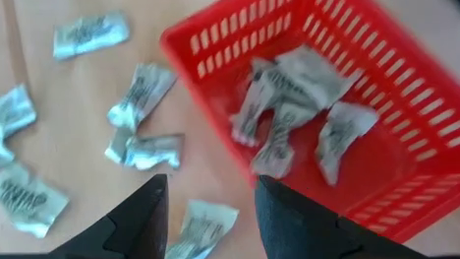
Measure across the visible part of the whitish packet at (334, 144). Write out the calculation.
Real size ≈ 4.5 cm
Endpoints: (319, 168), (360, 105)
Size in the image = √((360 − 319)² + (168 − 105)²) = 75 px
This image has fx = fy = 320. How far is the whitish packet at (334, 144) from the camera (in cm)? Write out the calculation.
Distance = focal length × real size / size in the image = 320 × 4.5 / 75 = 19.2 cm
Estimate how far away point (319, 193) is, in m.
0.195
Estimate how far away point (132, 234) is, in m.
0.065
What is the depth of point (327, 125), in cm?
18.9
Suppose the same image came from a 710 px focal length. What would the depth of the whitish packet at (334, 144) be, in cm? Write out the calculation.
Distance = focal length × real size / size in the image = 710 × 4.5 / 75 = 42.6 cm
